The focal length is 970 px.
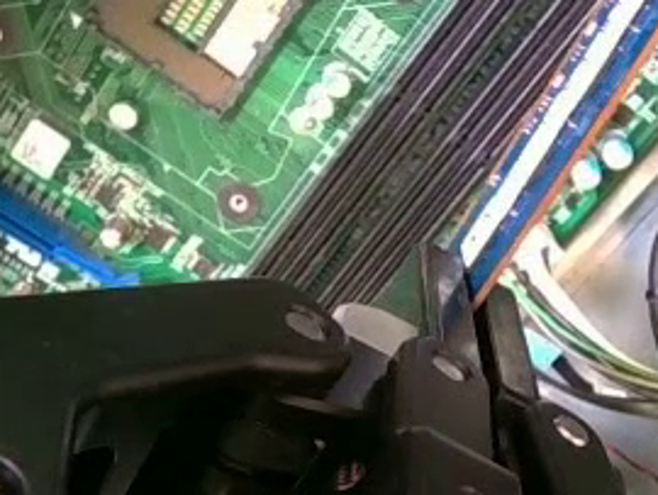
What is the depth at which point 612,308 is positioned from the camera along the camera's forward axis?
29.5 cm

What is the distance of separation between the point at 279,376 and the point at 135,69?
0.175 m

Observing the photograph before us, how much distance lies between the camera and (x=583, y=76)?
15.5cm

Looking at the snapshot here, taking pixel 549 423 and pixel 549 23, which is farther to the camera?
pixel 549 23

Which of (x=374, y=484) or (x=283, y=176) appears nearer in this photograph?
(x=374, y=484)

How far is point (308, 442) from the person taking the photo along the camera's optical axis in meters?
0.109

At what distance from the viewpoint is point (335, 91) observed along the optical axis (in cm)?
25.5

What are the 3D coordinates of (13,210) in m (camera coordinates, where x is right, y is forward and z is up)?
(-0.085, 0.271, 0.009)

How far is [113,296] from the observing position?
100 millimetres

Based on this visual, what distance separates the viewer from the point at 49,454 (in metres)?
0.075

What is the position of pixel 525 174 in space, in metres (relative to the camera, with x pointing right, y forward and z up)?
(0.032, 0.158, 0.012)

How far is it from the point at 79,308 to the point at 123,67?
180 mm

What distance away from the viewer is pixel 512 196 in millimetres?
159

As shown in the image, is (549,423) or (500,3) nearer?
(549,423)

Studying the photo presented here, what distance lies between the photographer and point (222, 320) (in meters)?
0.106

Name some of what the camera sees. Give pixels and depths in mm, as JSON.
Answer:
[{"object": "ram", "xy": [610, 71], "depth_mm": 150}]

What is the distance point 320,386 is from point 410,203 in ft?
0.533

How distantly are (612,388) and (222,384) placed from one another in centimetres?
17.6
